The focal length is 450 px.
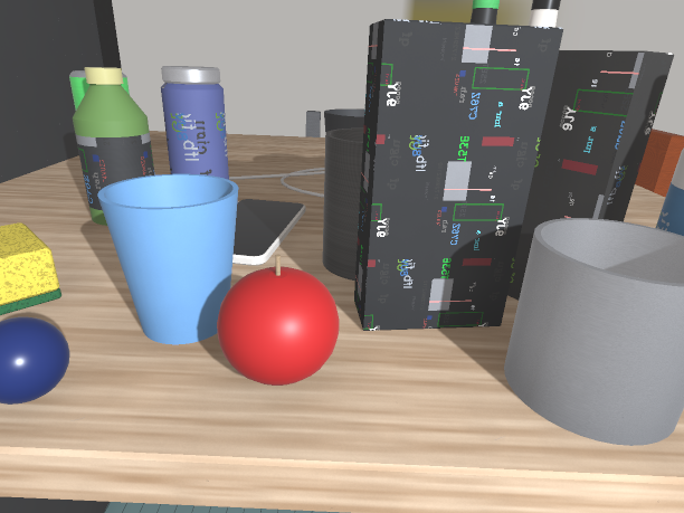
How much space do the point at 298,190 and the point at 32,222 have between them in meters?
0.281

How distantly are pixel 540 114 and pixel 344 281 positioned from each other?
0.569 feet

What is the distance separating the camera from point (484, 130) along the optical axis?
24.0 centimetres

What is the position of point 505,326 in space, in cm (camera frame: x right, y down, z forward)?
(10.6, 4.5, 29.3)

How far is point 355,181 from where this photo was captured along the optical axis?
1.037 feet

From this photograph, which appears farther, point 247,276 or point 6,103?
point 6,103

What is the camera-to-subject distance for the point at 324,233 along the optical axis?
1.172 ft

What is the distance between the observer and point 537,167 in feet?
0.964

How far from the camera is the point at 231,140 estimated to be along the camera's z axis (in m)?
0.897

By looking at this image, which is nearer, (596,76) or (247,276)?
(247,276)

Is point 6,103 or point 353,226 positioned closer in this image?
point 353,226

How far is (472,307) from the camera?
28.4cm

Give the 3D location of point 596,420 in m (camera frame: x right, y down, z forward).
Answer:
(0.113, 0.073, 0.203)

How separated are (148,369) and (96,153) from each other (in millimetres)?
255

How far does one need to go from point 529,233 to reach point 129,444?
26.5 centimetres

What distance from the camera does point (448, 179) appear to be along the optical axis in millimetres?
248

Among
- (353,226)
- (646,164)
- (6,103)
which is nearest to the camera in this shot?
(353,226)

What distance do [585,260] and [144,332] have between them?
256 mm

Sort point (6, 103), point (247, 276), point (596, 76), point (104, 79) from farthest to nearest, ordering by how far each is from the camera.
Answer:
point (6, 103) > point (104, 79) > point (596, 76) > point (247, 276)

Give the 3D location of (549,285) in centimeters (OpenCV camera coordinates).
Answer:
(9.3, 1.3, 20.4)

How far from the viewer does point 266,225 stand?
0.428 meters

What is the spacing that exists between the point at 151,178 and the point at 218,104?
8.54 inches

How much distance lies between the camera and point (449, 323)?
11.29 inches
